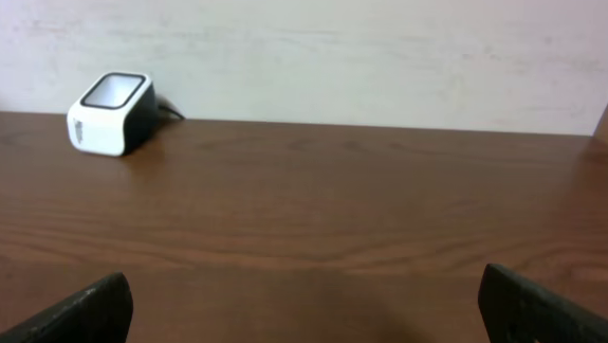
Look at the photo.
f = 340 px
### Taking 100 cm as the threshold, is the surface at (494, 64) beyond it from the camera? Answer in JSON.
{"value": false}

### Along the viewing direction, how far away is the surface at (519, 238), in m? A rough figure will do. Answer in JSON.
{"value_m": 0.38}

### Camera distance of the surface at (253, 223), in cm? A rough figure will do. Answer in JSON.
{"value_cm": 38}

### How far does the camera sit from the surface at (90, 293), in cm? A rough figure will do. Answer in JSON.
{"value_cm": 8}

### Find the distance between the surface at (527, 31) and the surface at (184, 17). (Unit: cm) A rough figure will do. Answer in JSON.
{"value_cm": 54}

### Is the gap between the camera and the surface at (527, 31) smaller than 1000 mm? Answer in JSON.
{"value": true}

